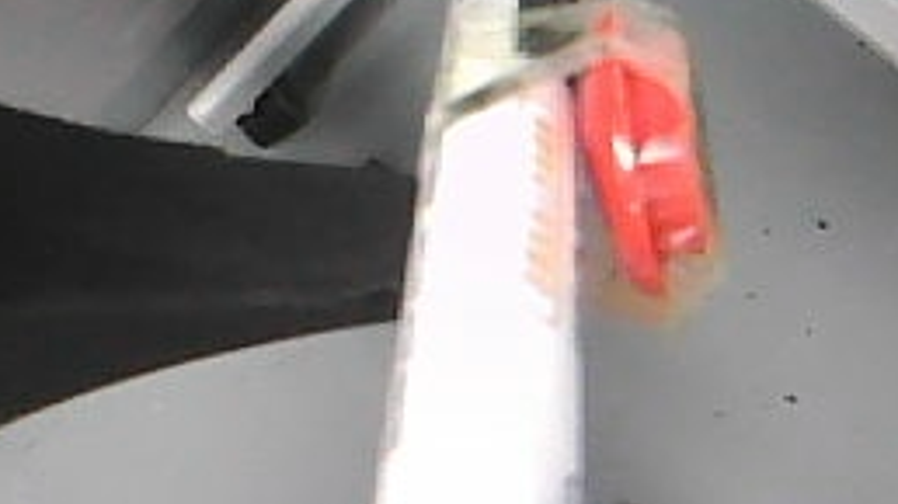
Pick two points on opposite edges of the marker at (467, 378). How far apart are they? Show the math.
Real size ≈ 1.3 cm
Edge pixels: (394, 373), (578, 386)
Apparent size = √((578 − 394)² + (386 − 373)²) = 184 px
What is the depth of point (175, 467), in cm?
124.2
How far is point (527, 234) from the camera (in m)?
0.138
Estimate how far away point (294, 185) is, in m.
0.192
